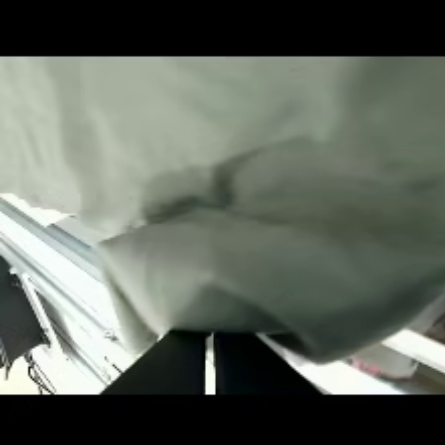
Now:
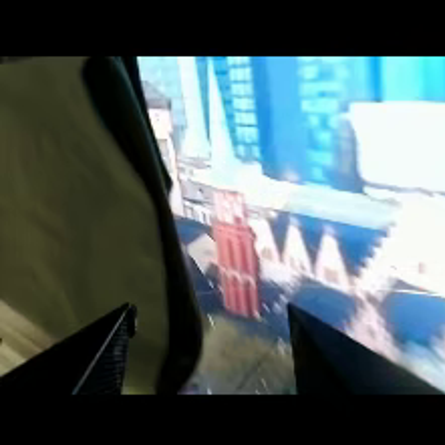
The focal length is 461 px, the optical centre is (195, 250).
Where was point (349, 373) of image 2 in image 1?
on the gripper
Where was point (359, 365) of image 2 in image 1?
on the gripper
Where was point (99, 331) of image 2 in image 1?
on the gripper
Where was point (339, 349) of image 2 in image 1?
on the gripper
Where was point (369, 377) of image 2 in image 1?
on the gripper
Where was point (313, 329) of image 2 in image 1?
on the gripper
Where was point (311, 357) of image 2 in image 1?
on the gripper
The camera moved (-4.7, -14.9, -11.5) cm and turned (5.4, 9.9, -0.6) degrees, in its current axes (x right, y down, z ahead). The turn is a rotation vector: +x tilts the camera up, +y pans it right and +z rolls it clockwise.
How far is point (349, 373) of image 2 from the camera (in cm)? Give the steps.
Same point in image 1: it moves with the camera, so can't triangulate
Depth ≈ 11.7 cm
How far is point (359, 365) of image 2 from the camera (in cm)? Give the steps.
Same point in image 1: it moves with the camera, so can't triangulate
Depth ≈ 11.7 cm
